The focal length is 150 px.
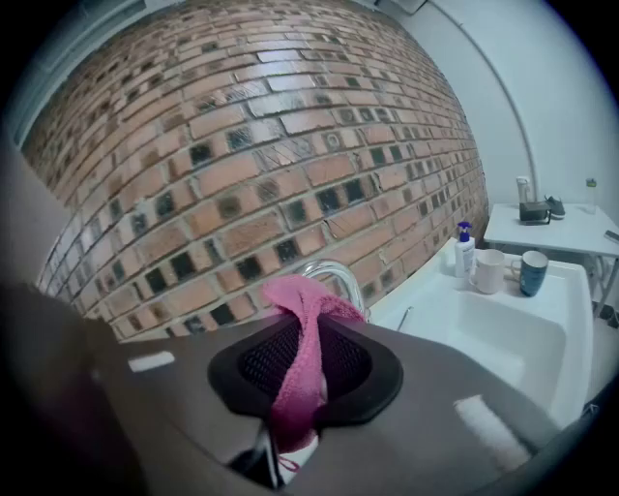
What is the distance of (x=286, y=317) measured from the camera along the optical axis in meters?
0.10

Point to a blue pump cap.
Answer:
[464, 236]

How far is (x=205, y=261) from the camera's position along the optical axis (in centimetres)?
23.4

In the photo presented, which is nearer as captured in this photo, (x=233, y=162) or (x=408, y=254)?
(x=233, y=162)

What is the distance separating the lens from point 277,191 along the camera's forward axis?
25.7cm

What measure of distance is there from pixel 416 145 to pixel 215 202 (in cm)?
56.6

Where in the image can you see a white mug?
[487,271]

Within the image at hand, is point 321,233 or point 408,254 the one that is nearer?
point 321,233

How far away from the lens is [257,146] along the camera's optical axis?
9.33 inches

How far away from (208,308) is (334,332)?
27.4cm

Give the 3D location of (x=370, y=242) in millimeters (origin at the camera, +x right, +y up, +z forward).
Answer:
(144, 5, 324)

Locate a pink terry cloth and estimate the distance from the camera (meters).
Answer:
[308, 308], 0.100 meters

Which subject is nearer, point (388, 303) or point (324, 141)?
point (324, 141)

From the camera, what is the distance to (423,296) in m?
0.34

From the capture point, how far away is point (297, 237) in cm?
27.6

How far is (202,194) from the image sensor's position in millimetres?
220

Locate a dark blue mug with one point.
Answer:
(531, 273)

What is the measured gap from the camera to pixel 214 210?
0.753ft

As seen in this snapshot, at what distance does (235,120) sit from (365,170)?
0.966ft

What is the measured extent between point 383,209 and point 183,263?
0.44 metres

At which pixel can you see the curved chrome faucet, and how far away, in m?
(343, 277), 0.227 m

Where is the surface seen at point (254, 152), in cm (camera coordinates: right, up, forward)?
(-10.1, 17.2, 23.7)
